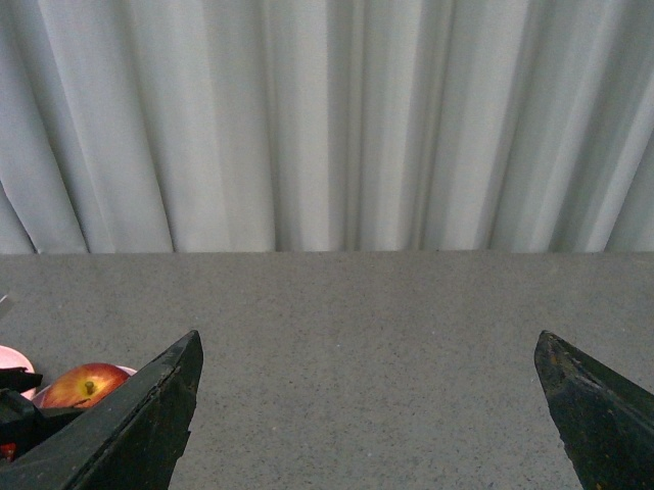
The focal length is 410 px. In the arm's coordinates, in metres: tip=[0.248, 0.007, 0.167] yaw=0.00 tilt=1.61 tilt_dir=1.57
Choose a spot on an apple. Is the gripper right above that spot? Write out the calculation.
Apple: pixel (87, 386)
Where the gripper would land: below the picture
Offset right in the picture: about -0.216 m
Offset up in the picture: about 0.171 m
Picture right, in the arm's axes = (cos(yaw), sin(yaw)) = (cos(0.00), sin(0.00)) = (1.000, 0.000)
Picture up, in the arm's axes = (-sin(yaw), cos(yaw)) = (0.000, 1.000)
Move = offset right * picture right + offset up * picture up = -0.216 * (1.000, 0.000) + 0.171 * (0.000, 1.000) = (-0.216, 0.171) m
Target = tip + move = (0.248, 0.007) + (-0.216, 0.171) = (0.032, 0.178) m
Length of the move = sqrt((-0.216)^2 + 0.171^2) = 0.275 m
Lined up (within 0.02 m)? 0.275 >= 0.02, so no
